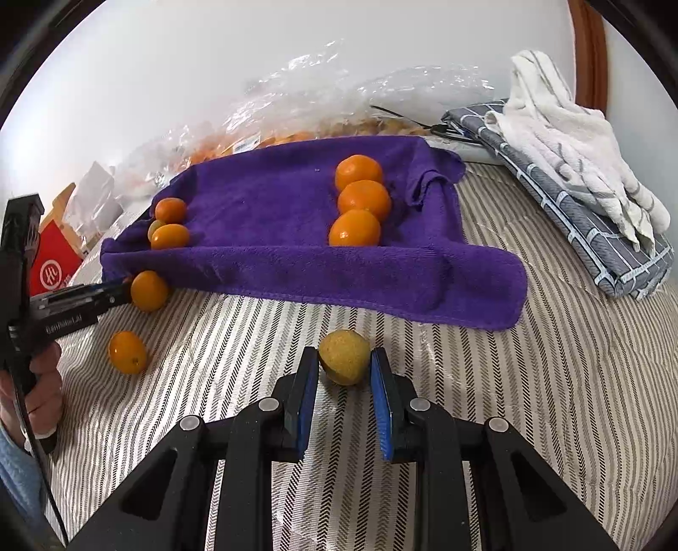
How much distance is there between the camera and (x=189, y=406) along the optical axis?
12.1 cm

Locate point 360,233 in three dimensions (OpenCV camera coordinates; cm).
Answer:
(1.0, -3.3, 15.5)

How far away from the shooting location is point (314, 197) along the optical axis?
0.237 m

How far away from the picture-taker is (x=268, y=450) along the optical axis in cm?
6.4

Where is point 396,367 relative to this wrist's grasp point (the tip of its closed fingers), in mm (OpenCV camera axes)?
(25, 3, -4)

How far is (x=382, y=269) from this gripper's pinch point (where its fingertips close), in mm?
50

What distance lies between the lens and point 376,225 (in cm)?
15.9

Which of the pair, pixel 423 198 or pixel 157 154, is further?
pixel 157 154

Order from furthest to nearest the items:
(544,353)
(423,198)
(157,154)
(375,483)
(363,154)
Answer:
(157,154) > (363,154) > (423,198) > (544,353) > (375,483)

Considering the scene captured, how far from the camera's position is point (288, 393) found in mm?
86

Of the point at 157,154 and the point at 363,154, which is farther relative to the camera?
the point at 157,154

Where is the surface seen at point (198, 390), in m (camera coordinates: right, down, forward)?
(-0.086, 0.060, 0.128)

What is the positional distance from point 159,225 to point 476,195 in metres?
0.336

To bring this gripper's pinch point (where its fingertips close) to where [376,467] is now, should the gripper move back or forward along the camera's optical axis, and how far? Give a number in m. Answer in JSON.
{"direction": "back", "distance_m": 0.036}

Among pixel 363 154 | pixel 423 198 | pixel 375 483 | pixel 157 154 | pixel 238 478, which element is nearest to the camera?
pixel 238 478

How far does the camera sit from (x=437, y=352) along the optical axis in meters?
0.126

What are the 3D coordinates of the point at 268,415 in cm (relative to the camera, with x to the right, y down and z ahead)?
(-2.4, 4.0, 7.2)

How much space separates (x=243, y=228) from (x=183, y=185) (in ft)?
0.585

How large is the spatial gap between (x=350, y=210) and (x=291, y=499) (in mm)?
179

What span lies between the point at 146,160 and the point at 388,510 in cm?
59.4

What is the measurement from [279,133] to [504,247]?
13.60 inches

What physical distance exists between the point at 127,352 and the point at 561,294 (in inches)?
11.70

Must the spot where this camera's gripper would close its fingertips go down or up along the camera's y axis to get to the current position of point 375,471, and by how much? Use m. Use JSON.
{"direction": "down", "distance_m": 0.043}

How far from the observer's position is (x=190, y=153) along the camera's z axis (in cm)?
34.0

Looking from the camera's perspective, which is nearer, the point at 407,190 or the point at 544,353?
the point at 544,353

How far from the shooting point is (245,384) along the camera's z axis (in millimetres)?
129

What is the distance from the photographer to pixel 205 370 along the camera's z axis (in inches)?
5.40
